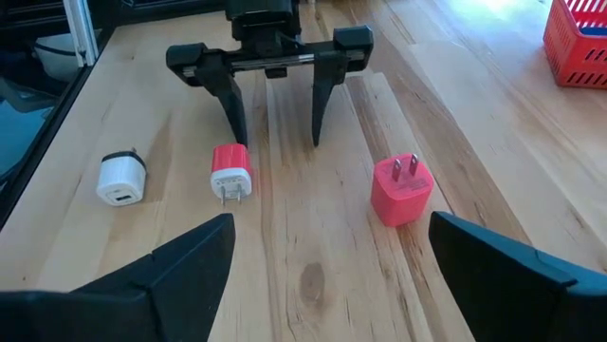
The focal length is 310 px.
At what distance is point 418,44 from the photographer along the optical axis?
1.231 ft

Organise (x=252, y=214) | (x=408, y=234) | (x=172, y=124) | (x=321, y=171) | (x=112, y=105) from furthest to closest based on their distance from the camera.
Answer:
(x=112, y=105) → (x=172, y=124) → (x=321, y=171) → (x=252, y=214) → (x=408, y=234)

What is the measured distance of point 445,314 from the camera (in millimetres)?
186

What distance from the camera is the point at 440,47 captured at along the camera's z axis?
367 mm

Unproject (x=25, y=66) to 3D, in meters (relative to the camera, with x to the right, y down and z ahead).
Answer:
(-0.979, -0.360, 1.045)

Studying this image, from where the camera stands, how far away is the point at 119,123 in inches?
12.90

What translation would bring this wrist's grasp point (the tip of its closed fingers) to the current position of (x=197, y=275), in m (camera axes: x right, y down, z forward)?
(-0.039, 0.008, -0.032)

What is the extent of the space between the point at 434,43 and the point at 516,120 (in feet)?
0.484

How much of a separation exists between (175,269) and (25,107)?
1.504 metres

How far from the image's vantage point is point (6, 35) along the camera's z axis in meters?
0.477

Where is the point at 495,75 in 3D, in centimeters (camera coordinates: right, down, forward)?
(19.9, -10.2, 32.6)

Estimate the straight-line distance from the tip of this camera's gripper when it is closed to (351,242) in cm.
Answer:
11.8

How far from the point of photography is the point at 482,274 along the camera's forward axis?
8.0 centimetres

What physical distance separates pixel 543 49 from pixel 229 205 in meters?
0.384

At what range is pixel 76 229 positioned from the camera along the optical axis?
0.247 metres

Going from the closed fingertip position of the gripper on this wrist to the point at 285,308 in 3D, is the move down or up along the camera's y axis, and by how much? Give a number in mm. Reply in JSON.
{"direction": "down", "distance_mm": 69}

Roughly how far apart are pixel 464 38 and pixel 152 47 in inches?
16.24

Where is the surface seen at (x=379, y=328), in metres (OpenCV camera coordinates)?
(0.042, 0.095, 0.185)

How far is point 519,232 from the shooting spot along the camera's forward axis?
215 mm

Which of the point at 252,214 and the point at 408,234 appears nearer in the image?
the point at 408,234

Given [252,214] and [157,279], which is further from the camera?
[252,214]

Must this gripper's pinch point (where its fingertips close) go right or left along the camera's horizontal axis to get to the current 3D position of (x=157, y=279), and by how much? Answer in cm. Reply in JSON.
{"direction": "left", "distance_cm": 4.1}

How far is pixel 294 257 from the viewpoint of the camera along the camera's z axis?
0.217m

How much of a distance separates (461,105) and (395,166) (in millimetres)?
143

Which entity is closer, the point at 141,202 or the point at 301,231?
the point at 301,231

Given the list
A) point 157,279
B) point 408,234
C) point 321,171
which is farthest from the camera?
point 321,171

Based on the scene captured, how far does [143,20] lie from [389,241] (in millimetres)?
497
